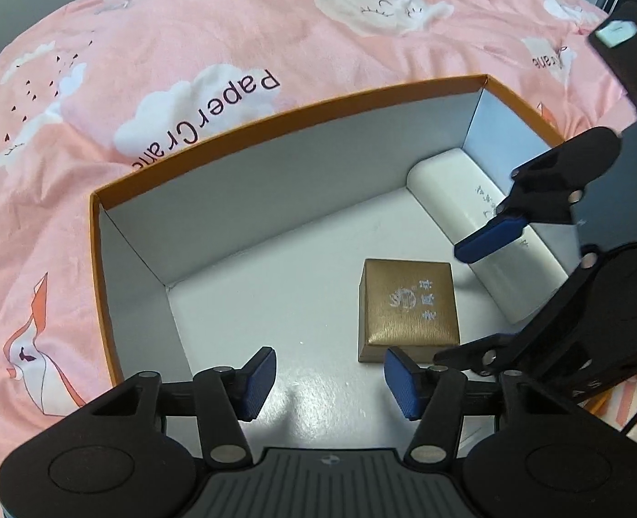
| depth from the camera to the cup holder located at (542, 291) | no cup holder visible |
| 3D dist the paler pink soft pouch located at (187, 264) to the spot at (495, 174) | not in frame |
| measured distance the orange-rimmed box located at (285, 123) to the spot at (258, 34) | 7.4 inches |
